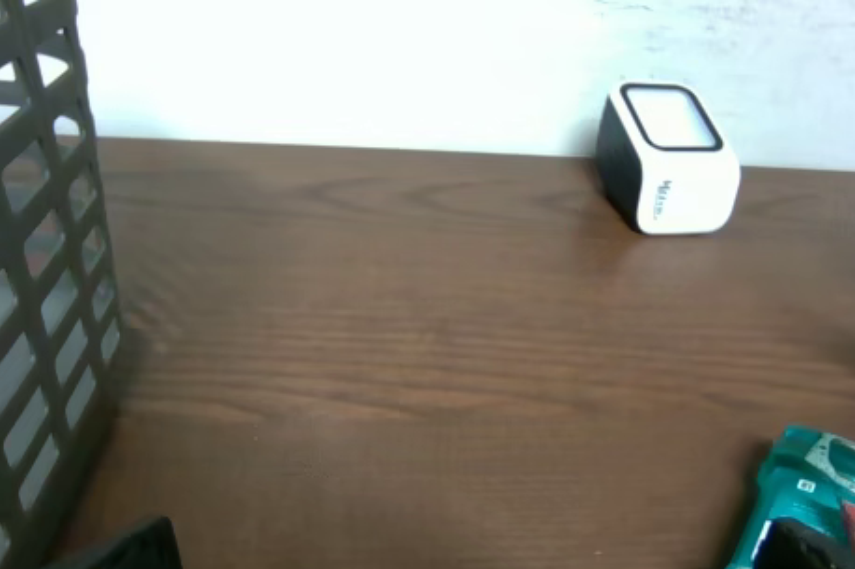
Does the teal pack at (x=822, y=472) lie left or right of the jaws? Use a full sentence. Relative to my fingers, the teal pack at (x=822, y=472) is on my right.
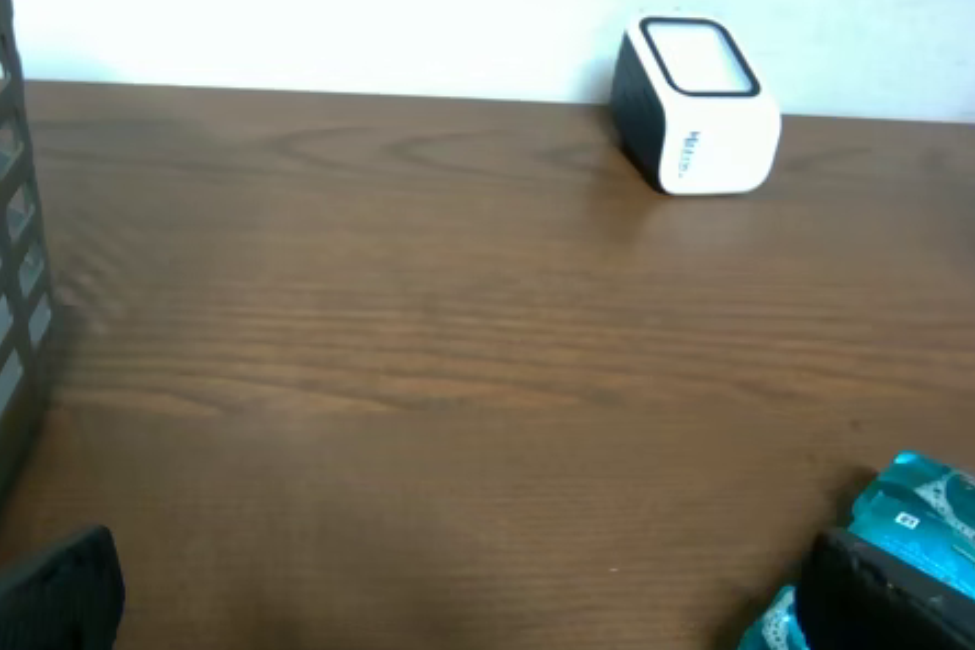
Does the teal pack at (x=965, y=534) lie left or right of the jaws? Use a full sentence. Relative to my fingers, the teal pack at (x=965, y=534) is on my right.
